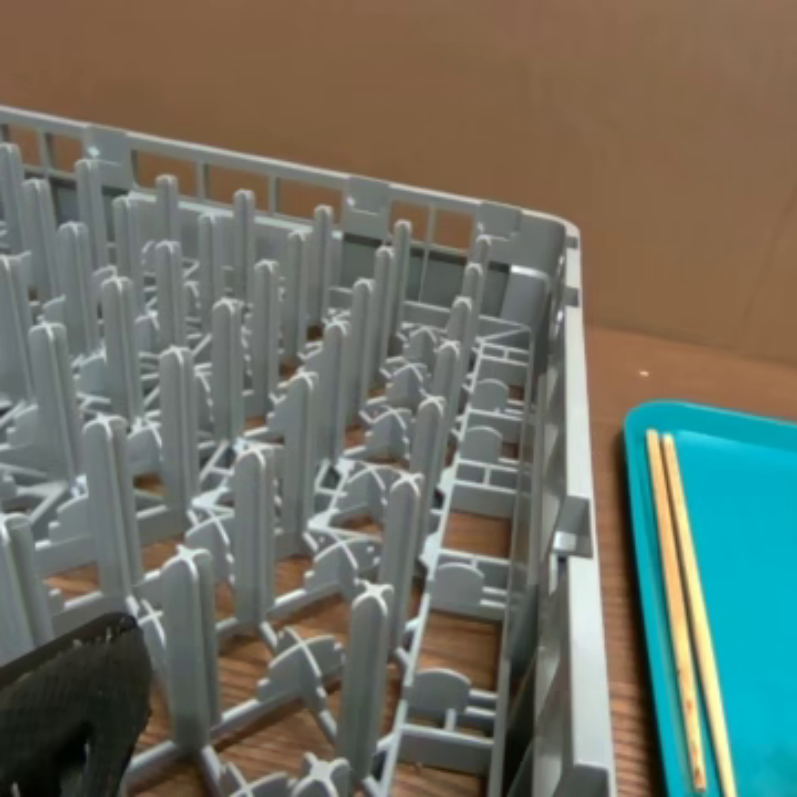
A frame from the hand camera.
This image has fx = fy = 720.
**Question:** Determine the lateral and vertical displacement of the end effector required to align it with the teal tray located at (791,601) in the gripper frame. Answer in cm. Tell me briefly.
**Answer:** Move 14.8 centimetres to the right and 17.6 centimetres down.

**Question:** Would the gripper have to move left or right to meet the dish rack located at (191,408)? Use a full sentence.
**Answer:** To grasp the dish rack located at (191,408), the jaws have to slide left.

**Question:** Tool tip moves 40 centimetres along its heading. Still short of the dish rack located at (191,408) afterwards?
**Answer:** No

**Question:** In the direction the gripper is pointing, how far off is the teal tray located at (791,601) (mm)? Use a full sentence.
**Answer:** The approach-axis offset between the TCP and the teal tray located at (791,601) is 207 millimetres.

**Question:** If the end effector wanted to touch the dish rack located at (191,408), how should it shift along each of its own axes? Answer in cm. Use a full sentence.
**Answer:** It's 12.7 centimetres to the left, 6.3 centimetres down and 19.6 centimetres forward in the gripper's frame.

